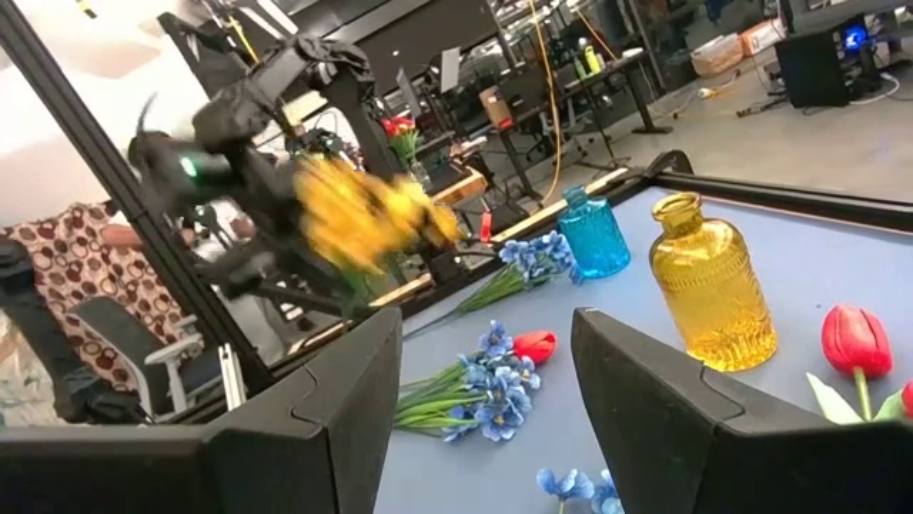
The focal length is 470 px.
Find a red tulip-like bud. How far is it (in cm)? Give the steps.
Position in the image: (534, 344)
Edges: (514, 348), (554, 348)
Apparent span = 554 - 514 = 40 px
True span: about 3.8 cm
Distance = focal length * true span / apparent span = 470 * 3.8 / 40 = 44.6 cm
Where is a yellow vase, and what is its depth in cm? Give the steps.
Position in the image: (699, 252)
Edges: (677, 194), (737, 368)
Apparent span = sqrt((737 - 677)^2 + (368 - 194)^2) = 184 px
True span: about 13.3 cm
Distance = focal length * true span / apparent span = 470 * 13.3 / 184 = 34.0 cm
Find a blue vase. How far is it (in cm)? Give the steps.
Position in the image: (588, 222)
Edges: (570, 188), (611, 272)
Apparent span = sqrt((611 - 570)^2 + (272 - 188)^2) = 93 px
True span: about 11.2 cm
Distance = focal length * true span / apparent span = 470 * 11.2 / 93 = 56.6 cm
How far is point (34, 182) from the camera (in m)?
3.240
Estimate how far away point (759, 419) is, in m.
0.060
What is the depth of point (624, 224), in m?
0.667
